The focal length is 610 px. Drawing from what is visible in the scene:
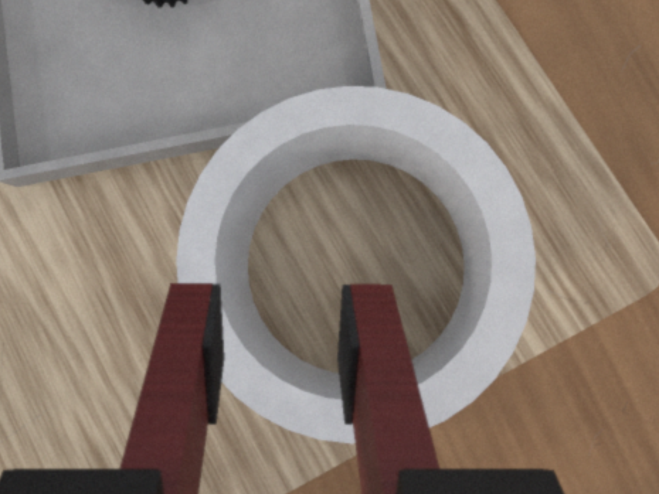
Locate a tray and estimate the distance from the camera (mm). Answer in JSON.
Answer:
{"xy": [153, 60], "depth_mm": 224}

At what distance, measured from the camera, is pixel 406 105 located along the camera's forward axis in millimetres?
172

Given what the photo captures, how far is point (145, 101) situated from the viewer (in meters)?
0.22

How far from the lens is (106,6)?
227mm

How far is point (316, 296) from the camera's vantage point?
218 millimetres

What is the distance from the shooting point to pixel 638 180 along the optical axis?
21.5cm

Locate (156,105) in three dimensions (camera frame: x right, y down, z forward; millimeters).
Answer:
(-64, -53, 223)

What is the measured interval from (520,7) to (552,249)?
87 millimetres

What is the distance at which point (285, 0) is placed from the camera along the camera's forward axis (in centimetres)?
22.2

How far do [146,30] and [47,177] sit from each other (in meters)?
0.07

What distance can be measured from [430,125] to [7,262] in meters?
0.16

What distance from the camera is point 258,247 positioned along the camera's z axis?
0.22 m

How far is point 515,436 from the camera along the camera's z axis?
8.36 inches

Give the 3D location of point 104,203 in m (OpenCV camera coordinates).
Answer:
(-0.085, -0.016, 0.225)
